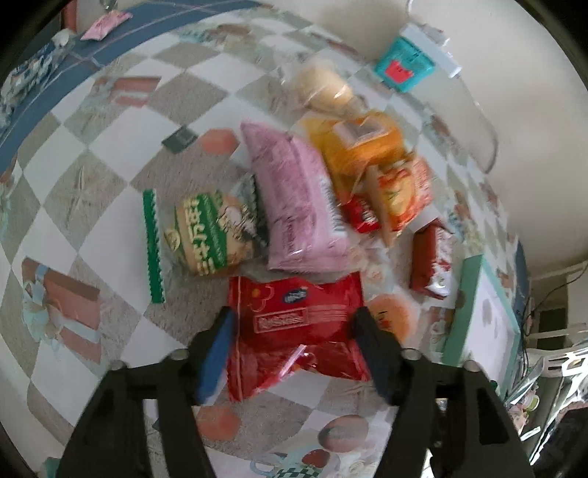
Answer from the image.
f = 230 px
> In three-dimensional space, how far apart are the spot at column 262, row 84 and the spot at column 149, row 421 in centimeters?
30.5
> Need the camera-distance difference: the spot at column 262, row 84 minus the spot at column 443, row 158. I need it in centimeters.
-9.7
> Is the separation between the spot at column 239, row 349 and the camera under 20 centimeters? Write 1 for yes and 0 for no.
1
